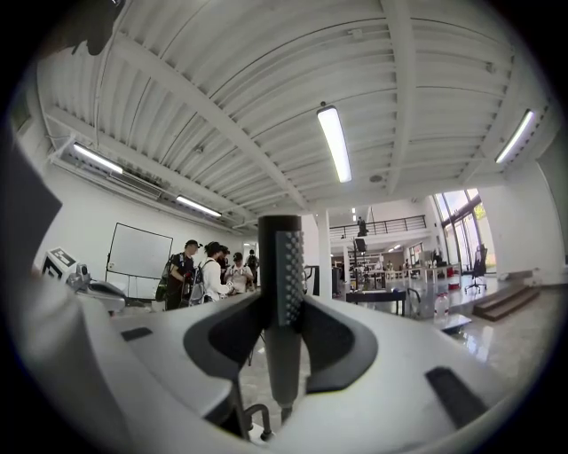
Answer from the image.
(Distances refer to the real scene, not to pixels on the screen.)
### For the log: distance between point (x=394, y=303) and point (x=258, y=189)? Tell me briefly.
Straight-line distance, point (x=394, y=303) to point (x=258, y=189): 3.69m.

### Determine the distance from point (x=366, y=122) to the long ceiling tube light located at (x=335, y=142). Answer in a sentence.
The 3D distance between point (x=366, y=122) and the long ceiling tube light located at (x=335, y=142) comes to 0.57m.

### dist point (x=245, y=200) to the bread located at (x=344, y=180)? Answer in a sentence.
I can't see the bread here.

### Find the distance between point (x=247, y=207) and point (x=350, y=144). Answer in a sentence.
Point (x=247, y=207) and point (x=350, y=144) are 2.92m apart.

